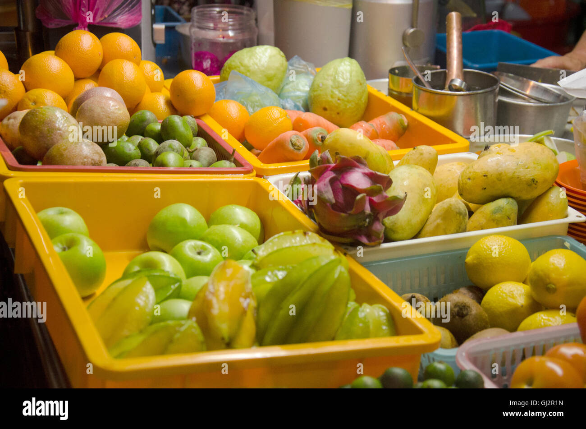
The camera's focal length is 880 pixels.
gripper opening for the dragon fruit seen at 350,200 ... 109 millimeters
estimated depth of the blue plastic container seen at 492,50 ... 2021 millimeters
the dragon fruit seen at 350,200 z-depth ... 945 millimeters
